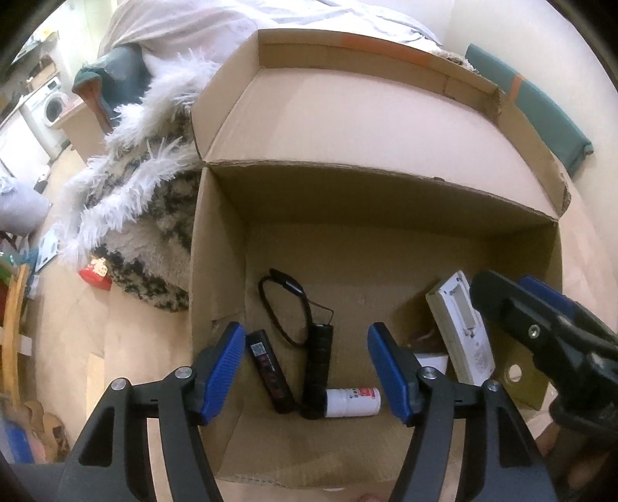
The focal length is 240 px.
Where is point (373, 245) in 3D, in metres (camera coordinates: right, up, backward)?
(0.061, 0.016, -0.212)

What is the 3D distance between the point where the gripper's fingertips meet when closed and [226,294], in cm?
5.8

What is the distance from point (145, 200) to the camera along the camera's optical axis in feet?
0.525

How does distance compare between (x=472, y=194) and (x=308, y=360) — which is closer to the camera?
(x=472, y=194)

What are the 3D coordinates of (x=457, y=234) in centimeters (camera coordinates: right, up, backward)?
(15.3, 2.9, -20.7)

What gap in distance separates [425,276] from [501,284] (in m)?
0.141

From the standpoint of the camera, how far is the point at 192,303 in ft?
0.328

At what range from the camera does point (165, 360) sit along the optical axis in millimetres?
196

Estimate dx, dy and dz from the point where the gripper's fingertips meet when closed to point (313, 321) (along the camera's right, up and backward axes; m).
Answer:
(0.006, -0.016, -0.072)

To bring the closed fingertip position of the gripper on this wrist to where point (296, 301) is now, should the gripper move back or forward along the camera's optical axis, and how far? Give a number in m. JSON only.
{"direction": "forward", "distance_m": 0.074}

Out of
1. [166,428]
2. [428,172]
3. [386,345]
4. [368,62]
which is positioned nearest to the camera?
[166,428]

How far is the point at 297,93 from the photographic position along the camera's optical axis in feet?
0.481

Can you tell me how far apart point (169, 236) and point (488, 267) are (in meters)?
0.326

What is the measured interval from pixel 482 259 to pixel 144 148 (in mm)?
376

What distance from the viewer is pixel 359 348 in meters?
0.201

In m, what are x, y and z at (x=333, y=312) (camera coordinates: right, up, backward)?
(0.024, -0.044, -0.204)

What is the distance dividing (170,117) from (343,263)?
0.691ft

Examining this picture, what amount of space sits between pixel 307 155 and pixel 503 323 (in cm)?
11.9

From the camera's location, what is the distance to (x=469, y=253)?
0.216 meters

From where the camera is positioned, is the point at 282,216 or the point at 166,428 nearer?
the point at 166,428

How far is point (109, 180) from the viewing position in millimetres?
190

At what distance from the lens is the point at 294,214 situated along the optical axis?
0.187m

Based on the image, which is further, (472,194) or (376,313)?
(376,313)

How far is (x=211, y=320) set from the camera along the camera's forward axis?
123 millimetres

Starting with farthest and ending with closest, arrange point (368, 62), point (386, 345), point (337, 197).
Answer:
1. point (368, 62)
2. point (337, 197)
3. point (386, 345)

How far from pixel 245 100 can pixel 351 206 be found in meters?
0.111

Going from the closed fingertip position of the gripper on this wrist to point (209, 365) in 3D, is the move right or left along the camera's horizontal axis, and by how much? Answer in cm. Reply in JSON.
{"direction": "left", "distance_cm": 3.7}
